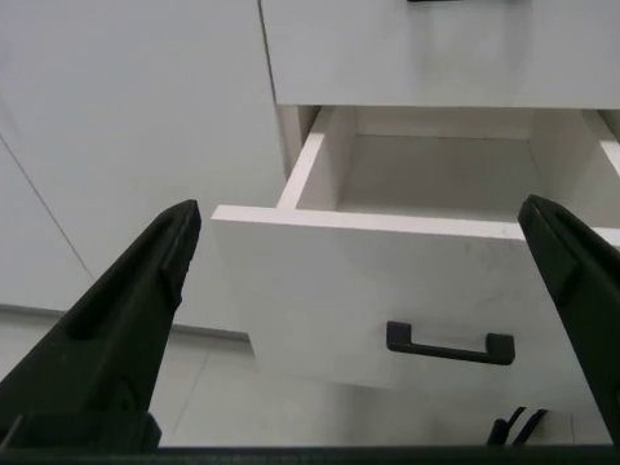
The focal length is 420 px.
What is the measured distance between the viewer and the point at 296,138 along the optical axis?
461 mm

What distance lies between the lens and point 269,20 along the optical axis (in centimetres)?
38.9

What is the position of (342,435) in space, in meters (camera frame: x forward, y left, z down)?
(0.666, -0.054, 0.326)

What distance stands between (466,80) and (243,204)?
0.957 feet

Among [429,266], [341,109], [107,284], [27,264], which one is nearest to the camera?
[107,284]

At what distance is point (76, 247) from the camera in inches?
25.90

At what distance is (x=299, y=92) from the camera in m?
0.426

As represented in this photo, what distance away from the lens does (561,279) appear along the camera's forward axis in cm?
10.3

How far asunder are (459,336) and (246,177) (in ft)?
0.992

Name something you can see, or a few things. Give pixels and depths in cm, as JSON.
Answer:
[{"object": "open drawer", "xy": [438, 277], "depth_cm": 28.8}]

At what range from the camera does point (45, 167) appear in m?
0.567

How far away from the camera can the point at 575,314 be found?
0.327 feet

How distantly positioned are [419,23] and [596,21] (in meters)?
0.143

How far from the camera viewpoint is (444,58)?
376 mm

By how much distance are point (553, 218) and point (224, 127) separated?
1.339 feet

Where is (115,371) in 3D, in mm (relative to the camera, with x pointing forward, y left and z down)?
(78, 35, 25)

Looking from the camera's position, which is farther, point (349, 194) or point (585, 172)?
point (349, 194)

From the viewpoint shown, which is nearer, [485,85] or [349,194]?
[485,85]
